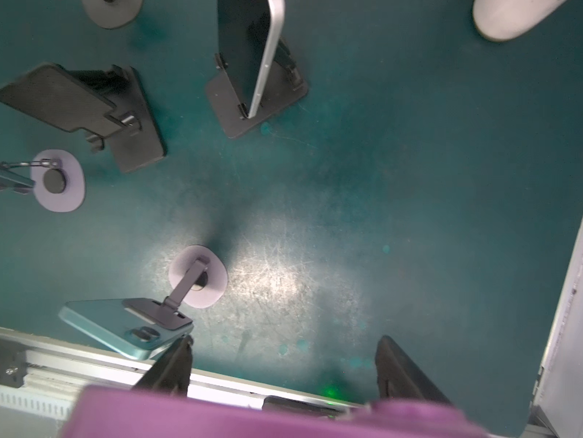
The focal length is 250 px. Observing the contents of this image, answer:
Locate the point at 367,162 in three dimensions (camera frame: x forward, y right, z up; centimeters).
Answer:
(30.2, 9.3, 6.5)

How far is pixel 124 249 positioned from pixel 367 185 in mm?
348

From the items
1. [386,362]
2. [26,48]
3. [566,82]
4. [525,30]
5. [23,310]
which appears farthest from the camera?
[23,310]

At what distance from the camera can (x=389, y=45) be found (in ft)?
0.917

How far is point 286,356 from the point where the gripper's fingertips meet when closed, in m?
0.293

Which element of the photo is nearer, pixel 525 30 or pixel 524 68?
pixel 525 30

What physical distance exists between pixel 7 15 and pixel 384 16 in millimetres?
484

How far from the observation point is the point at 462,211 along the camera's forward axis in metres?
0.304

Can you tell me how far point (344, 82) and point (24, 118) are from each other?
43.9 centimetres

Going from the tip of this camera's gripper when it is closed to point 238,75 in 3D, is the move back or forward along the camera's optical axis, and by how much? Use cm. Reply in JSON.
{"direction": "forward", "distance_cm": 12.5}

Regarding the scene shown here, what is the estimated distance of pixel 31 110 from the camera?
224 millimetres

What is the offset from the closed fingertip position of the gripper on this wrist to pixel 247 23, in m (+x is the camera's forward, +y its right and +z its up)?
(0.063, -0.025, 0.169)

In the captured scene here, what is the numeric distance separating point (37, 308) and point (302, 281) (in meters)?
0.420

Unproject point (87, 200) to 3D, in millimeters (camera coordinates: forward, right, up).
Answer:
(339, -291, 25)

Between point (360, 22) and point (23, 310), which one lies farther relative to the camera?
point (23, 310)

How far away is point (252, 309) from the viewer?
13.71 inches

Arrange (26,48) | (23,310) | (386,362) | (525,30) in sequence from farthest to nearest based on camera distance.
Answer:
(23,310) → (26,48) → (525,30) → (386,362)

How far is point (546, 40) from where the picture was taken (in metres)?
0.268

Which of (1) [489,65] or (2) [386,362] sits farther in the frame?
(1) [489,65]

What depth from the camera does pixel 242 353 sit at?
361mm

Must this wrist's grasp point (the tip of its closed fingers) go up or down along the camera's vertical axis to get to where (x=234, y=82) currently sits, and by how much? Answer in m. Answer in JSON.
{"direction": "up", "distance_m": 0.177}

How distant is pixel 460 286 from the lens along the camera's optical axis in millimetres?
319

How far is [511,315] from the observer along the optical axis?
321mm

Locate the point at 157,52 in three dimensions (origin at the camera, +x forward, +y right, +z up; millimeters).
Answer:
(299, -169, 198)

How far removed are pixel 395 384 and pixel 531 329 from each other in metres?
0.370

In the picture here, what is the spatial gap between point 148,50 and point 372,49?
27.6 centimetres

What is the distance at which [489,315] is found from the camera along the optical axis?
0.323 metres
